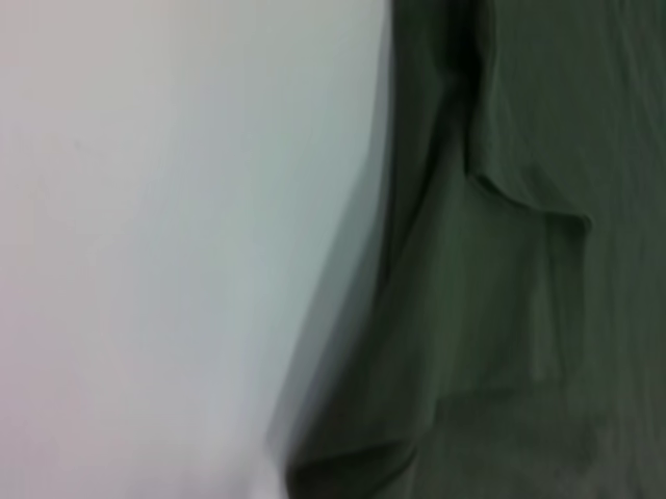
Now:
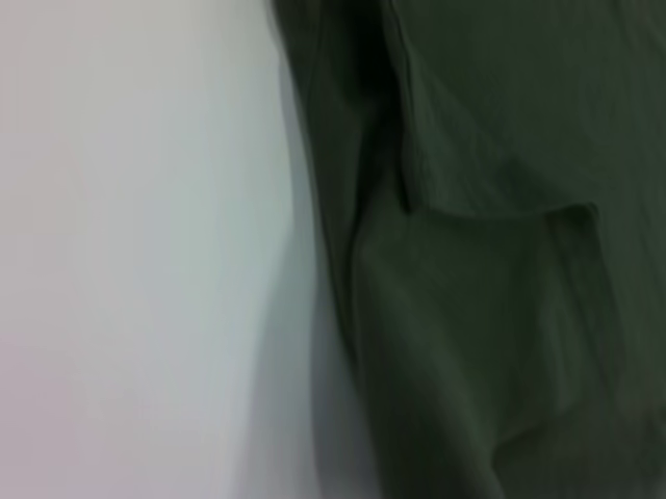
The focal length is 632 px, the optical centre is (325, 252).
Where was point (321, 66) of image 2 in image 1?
[421, 33]
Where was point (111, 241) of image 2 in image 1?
[243, 114]
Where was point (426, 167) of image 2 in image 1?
[488, 139]
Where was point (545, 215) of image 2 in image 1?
[548, 221]
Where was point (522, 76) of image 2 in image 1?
[550, 106]
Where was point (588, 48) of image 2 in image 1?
[597, 103]
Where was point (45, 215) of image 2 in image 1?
[201, 73]
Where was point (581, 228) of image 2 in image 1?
[571, 240]
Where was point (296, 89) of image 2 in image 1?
[393, 48]
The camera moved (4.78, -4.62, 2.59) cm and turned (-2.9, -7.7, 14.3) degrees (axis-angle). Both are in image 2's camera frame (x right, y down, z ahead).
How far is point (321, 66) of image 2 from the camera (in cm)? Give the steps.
In image 1: (421, 33)
Lens distortion: small
With the camera's turn undone = (421, 33) rotated by (2.9, 7.7, -14.3) degrees = (448, -38)
Parallax in x = 448 - 321 = 127 px
Pixels from centre = 448 - 325 = 123 px
Depth = (focal length * move right - pixels from centre * move ahead) / parallax = (632 * 4.78 - 123 * 2.59) / 127 = (3020.96 - 318.57) / 127 = 2702.39 / 127 = 21.3 cm
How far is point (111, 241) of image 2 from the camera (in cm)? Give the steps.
In image 1: (243, 114)
Lens distortion: small
With the camera's turn undone = (243, 114) rotated by (2.9, 7.7, -14.3) degrees = (292, 96)
Parallax in x = 292 - 111 = 181 px
Pixels from centre = 292 - 325 = -33 px
Depth = (focal length * move right - pixels from centre * move ahead) / parallax = (632 * 4.78 - (-33) * 2.59) / 181 = (3020.96 - (-85.47)) / 181 = 3106.43 / 181 = 17.2 cm
